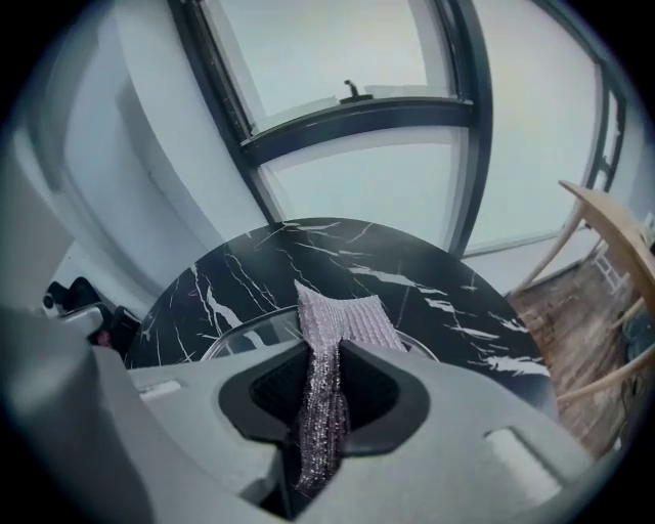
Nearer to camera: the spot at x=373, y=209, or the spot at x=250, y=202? spot at x=250, y=202
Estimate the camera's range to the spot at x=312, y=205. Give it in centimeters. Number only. 68.5
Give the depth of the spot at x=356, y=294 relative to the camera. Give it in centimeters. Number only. 17.3
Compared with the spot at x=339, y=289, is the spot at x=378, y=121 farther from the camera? Yes.
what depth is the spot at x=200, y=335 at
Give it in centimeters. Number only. 18.6
